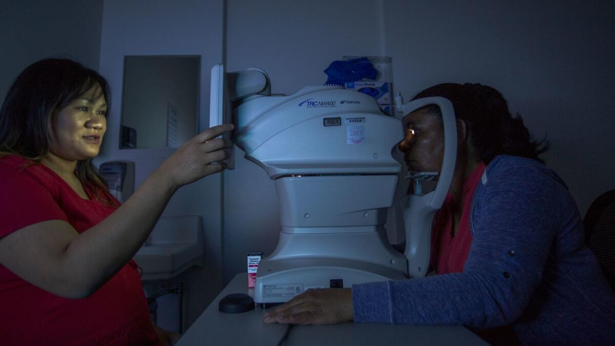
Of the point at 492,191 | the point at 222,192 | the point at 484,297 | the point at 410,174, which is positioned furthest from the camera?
the point at 222,192

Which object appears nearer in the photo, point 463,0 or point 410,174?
point 410,174

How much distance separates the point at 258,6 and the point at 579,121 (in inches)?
75.8

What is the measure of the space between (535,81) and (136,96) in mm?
2233

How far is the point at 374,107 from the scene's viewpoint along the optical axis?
2.60 ft

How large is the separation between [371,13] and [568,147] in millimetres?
1329

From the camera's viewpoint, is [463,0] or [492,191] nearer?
[492,191]

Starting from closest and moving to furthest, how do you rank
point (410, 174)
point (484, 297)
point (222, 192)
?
point (484, 297)
point (410, 174)
point (222, 192)

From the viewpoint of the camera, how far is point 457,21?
5.88 feet

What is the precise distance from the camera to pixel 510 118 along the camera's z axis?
0.94m

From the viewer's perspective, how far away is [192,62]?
5.82ft

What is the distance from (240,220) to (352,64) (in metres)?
1.05

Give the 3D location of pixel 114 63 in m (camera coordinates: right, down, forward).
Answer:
(-1.06, -0.60, 1.76)

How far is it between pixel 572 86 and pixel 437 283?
1865mm

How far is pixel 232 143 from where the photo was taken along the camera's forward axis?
82 cm

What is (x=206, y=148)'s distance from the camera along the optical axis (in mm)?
679

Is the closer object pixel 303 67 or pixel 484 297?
pixel 484 297

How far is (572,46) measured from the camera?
1820 millimetres

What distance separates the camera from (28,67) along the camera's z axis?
85 centimetres

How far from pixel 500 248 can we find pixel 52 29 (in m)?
1.89

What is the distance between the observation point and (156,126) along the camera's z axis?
1783 millimetres

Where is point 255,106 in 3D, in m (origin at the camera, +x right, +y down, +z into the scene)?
(-0.13, -0.16, 0.79)

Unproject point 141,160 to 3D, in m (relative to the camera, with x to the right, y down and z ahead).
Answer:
(-0.90, -0.07, 1.74)
